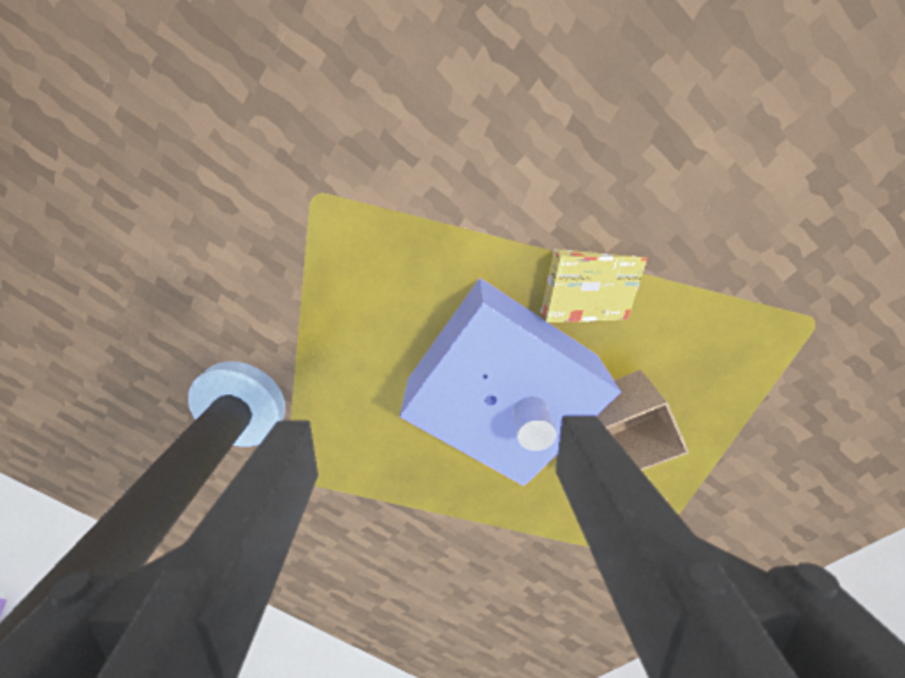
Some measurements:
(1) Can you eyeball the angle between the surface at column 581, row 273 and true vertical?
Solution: about 71 deg
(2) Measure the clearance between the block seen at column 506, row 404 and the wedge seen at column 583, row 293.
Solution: about 0.2 inches
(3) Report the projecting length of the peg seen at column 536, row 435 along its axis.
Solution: about 1.3 inches
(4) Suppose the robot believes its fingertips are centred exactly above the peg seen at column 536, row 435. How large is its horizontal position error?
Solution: about 5.2 inches
